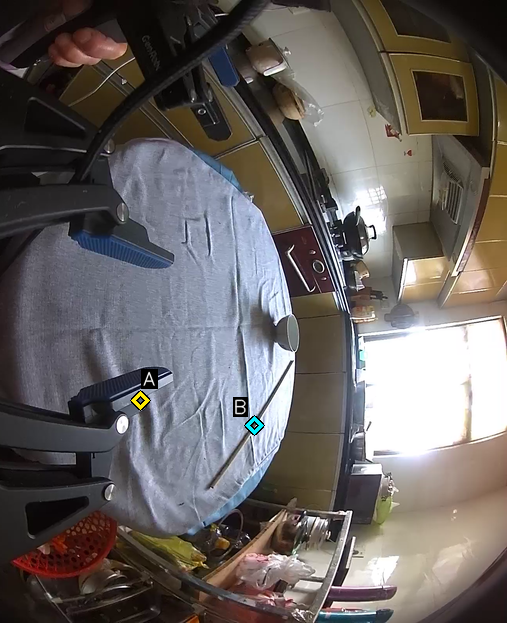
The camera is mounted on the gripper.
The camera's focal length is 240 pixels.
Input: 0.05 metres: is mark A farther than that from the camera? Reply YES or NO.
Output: YES.
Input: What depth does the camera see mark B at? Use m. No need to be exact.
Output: 0.56 metres.
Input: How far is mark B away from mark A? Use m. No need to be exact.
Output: 0.54 metres.
